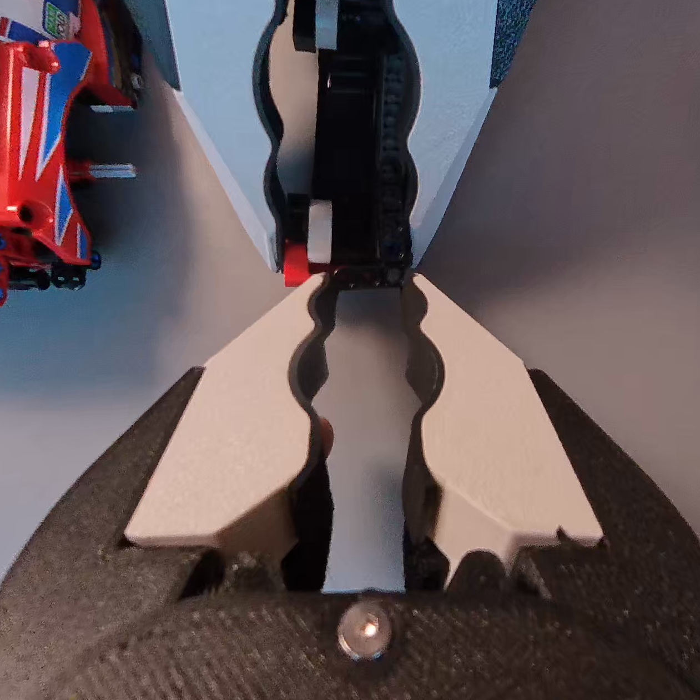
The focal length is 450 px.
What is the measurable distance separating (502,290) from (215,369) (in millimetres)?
118

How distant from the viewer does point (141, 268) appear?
7.06 inches

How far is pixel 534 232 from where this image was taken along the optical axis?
0.553 ft

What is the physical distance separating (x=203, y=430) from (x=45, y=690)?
39 millimetres

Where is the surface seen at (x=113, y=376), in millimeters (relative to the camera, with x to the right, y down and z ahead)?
(-93, 9, 181)

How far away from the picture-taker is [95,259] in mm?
169

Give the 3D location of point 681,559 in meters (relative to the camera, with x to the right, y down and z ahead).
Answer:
(0.045, 0.028, 0.061)

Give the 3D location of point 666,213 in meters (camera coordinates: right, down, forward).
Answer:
(0.122, -0.053, 0.165)

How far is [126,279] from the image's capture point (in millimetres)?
180

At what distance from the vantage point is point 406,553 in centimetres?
17.5

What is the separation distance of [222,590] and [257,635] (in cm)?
1.6

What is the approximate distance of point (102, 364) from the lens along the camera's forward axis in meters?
0.181

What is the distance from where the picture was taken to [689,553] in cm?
6.2

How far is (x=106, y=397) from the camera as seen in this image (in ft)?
0.596

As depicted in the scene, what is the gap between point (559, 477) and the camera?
0.237 ft
